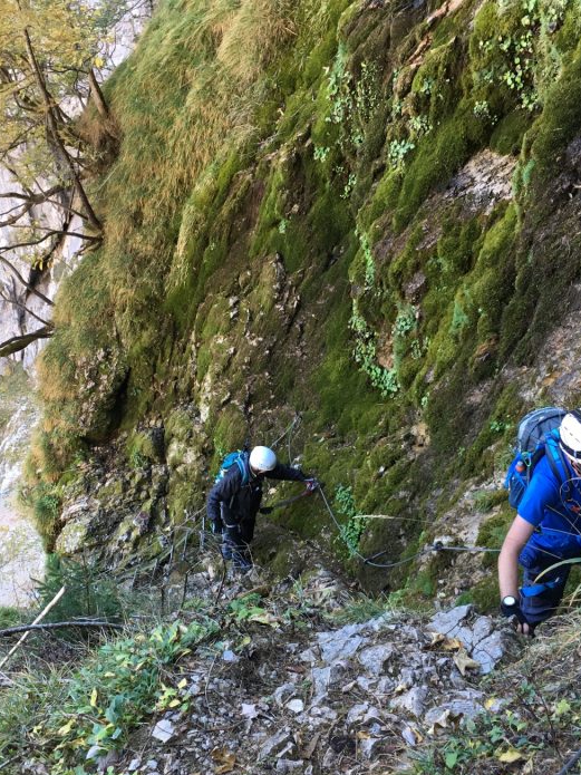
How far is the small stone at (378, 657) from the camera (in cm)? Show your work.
Opposite edges: (390, 643), (365, 669)
Real span ≈ 20.5 cm
Span in pixels = sqrt((390 - 365)^2 + (669 - 643)^2) = 36 px
Focal length ≈ 700 px
Depth = focal length * real span / span in pixels = 700 * 20.5 / 36 = 398.6 cm
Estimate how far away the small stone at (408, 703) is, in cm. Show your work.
Opposite edges: (389, 701), (426, 701)
Real span ≈ 18.4 cm
Span in pixels = 426 - 389 = 37 px
Depth = focal length * real span / span in pixels = 700 * 18.4 / 37 = 348.1 cm
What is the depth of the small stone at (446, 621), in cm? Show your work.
Opposite edges: (439, 633), (470, 604)
Real span ≈ 25.8 cm
Span in pixels = sqrt((470 - 439)^2 + (633 - 604)^2) = 42 px
Depth = focal length * real span / span in pixels = 700 * 25.8 / 42 = 430.0 cm
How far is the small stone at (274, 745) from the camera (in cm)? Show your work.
Opposite edges: (258, 756), (289, 731)
Real span ≈ 20.4 cm
Span in pixels = sqrt((289 - 258)^2 + (756 - 731)^2) = 40 px
Depth = focal length * real span / span in pixels = 700 * 20.4 / 40 = 357.0 cm
